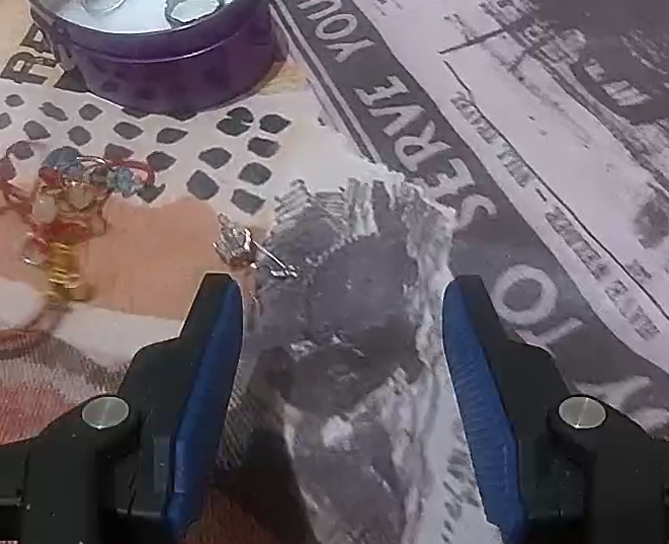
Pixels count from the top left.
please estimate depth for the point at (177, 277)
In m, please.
0.169 metres
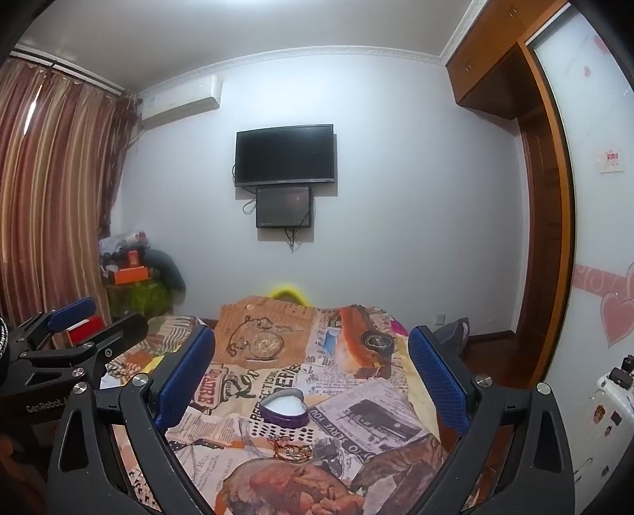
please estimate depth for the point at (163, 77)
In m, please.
1.560 metres
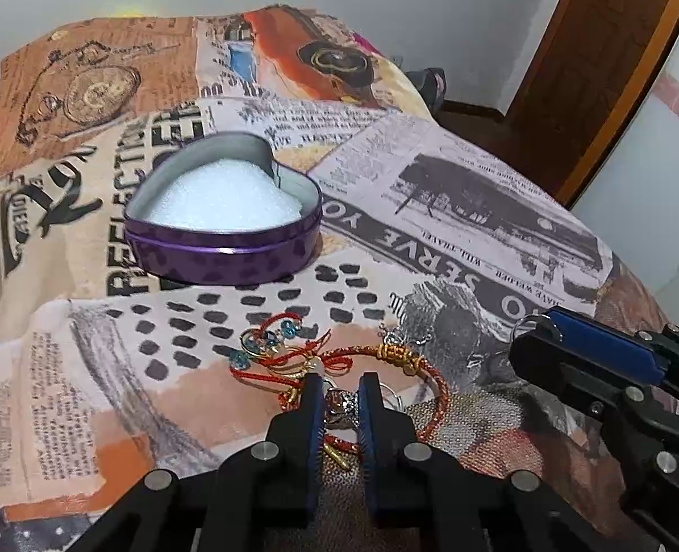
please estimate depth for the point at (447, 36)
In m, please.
1.421 metres
